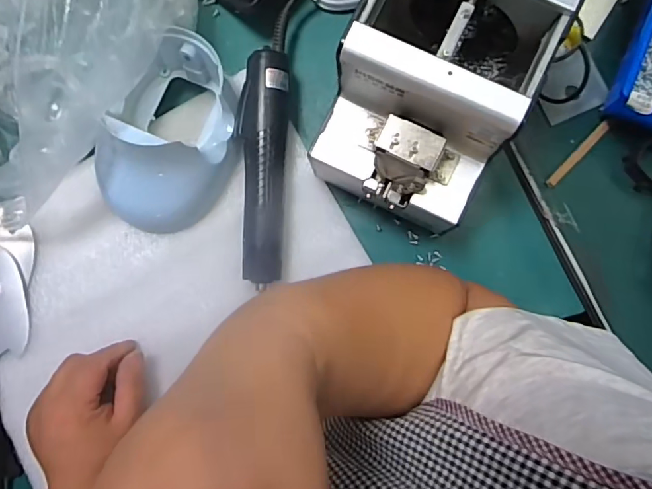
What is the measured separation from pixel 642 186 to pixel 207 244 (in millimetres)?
386

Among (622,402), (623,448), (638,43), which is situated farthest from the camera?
(638,43)

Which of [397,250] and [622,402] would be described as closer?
[622,402]

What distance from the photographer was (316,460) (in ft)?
0.545

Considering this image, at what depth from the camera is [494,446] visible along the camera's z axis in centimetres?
23.6

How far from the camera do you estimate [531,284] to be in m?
0.430

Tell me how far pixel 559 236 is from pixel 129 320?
0.393m

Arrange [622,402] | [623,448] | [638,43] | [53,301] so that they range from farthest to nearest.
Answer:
[53,301] → [638,43] → [622,402] → [623,448]

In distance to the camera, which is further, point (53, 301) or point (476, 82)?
point (53, 301)

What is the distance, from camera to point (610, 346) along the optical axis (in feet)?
1.076

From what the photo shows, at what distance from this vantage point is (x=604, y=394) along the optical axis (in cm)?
24.1

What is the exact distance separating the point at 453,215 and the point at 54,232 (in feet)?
1.159

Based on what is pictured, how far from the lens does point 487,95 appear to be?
299 millimetres

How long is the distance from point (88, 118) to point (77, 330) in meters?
0.191

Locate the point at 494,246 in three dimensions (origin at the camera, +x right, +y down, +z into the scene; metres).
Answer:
(0.150, 0.001, 0.434)

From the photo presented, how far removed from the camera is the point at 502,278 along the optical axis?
1.429 ft

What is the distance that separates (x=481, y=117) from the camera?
308 mm

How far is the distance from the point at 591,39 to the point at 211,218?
37.9 cm

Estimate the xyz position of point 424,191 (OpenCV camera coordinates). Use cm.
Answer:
(7.3, -3.9, 36.1)

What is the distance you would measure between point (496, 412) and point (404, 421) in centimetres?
5.4

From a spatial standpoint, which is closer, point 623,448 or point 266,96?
point 623,448

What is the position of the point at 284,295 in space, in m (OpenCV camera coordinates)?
(-0.019, 0.023, 0.218)

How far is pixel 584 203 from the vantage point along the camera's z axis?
426 millimetres
